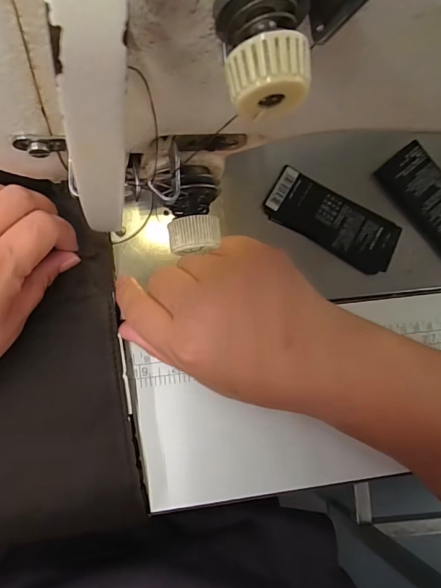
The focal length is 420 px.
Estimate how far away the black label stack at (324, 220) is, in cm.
29.4
